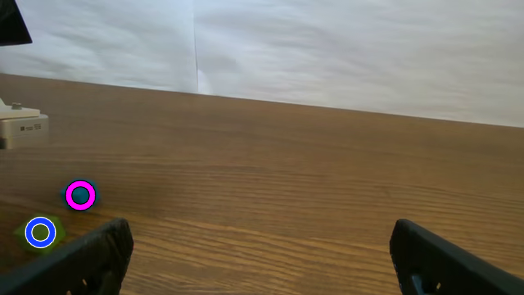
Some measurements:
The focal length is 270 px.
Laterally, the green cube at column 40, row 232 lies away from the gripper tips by 21.7 cm left.
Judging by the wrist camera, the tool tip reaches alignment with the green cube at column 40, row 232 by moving down.
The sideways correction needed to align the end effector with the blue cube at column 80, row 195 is 21.6 cm left.
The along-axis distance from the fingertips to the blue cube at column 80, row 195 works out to 17.3 cm.
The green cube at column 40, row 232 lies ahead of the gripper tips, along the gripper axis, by 11.3 cm.
